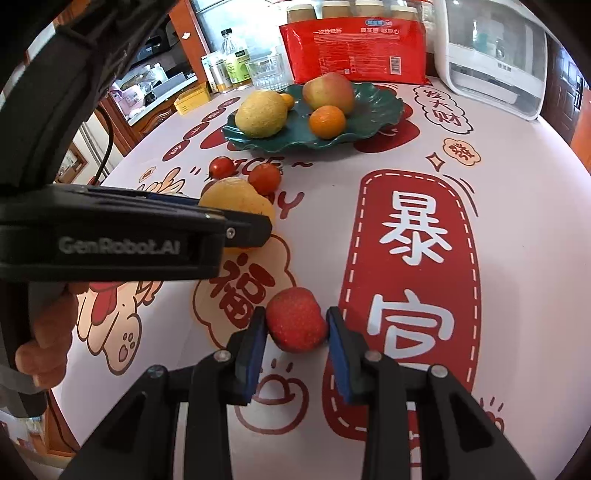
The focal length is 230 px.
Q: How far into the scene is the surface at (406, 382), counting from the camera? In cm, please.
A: 6.6 centimeters from the camera.
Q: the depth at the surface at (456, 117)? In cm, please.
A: It's roughly 22.7 centimeters from the lens.
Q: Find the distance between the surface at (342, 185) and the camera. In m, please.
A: Looks like 0.185 meters.
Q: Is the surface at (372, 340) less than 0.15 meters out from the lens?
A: Yes
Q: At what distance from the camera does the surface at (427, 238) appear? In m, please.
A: 0.141 meters.
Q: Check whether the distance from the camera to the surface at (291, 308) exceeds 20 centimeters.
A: No
